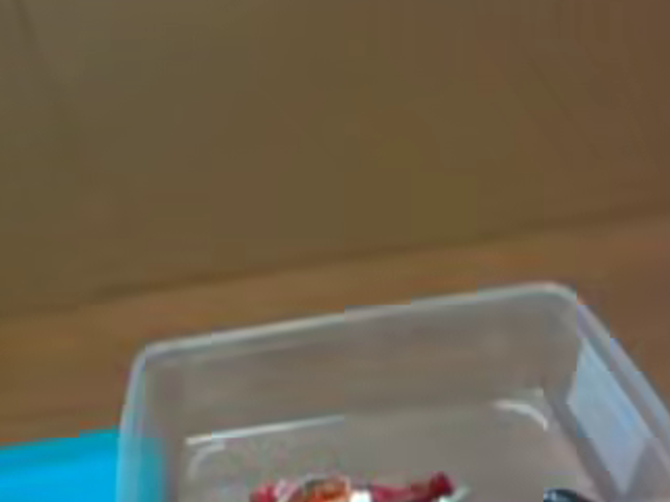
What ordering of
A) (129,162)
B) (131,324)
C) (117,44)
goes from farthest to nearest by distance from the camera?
1. (131,324)
2. (129,162)
3. (117,44)

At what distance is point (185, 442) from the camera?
0.533m

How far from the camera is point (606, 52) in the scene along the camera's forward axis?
25.68 inches

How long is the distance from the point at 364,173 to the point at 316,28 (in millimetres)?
151

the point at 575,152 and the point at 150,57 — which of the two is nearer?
the point at 150,57

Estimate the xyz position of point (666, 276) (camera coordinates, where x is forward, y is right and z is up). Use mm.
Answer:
(669, 292, -24)

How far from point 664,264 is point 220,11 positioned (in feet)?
1.521

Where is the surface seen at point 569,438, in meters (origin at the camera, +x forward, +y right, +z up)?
(0.519, 0.165, -0.136)

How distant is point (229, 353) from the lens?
1.633 ft

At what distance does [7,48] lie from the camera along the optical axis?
0.547m

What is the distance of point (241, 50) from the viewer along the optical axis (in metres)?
0.588

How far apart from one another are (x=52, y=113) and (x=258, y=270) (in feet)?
0.878

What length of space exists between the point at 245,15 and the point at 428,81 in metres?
0.176

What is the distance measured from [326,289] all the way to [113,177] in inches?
9.48

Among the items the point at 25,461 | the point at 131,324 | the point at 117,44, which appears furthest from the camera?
the point at 131,324

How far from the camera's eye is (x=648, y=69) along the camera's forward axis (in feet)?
2.190

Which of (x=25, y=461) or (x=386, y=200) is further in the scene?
(x=386, y=200)

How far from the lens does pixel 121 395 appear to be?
59.1cm

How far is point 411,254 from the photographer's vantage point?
73.1 centimetres

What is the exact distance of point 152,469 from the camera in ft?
1.470

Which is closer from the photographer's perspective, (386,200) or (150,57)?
(150,57)

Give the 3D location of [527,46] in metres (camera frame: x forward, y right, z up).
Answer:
(0.635, 0.163, 0.178)

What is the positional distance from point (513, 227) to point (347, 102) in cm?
23.3
